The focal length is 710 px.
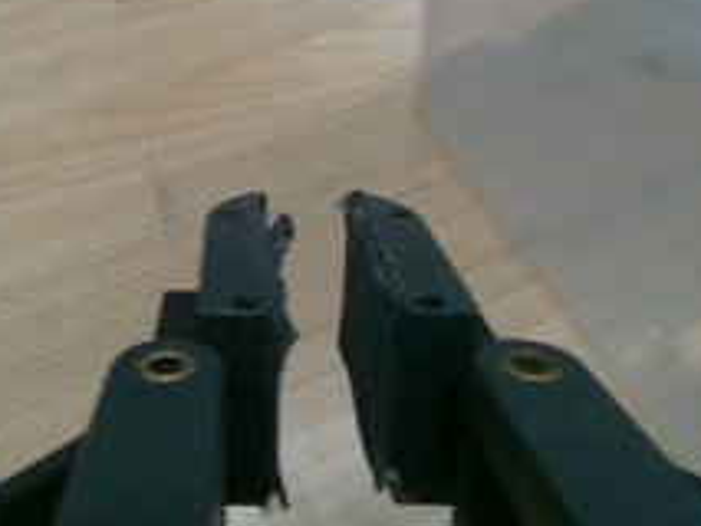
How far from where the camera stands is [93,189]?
8.46 inches

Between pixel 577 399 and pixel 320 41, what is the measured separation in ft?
0.659

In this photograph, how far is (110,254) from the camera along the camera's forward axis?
0.667 ft

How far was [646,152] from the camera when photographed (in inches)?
5.87

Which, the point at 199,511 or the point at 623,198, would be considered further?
the point at 623,198

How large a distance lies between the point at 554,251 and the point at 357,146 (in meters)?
0.068

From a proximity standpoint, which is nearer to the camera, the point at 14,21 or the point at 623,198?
the point at 623,198

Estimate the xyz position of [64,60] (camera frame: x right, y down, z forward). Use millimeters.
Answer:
(-104, -74, 243)

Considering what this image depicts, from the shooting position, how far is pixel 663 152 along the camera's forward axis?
0.475 feet

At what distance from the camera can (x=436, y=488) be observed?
3.39 inches

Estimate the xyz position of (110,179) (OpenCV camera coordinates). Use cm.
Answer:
(-7.6, -2.7, 21.7)

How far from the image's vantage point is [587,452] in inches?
2.58

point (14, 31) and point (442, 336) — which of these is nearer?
point (442, 336)

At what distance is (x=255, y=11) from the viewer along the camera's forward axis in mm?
257

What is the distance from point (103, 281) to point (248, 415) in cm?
13.5

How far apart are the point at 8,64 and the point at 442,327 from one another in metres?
0.225

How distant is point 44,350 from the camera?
18.8 centimetres

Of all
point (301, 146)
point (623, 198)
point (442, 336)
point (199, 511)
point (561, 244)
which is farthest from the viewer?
point (301, 146)

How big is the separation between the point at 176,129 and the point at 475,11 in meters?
0.102

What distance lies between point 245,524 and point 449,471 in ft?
0.321

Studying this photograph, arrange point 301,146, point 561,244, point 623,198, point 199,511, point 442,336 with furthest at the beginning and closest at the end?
point 301,146
point 561,244
point 623,198
point 442,336
point 199,511

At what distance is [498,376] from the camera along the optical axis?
2.97 inches

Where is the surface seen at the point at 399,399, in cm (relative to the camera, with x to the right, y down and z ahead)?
(0.5, 1.5, 8.4)
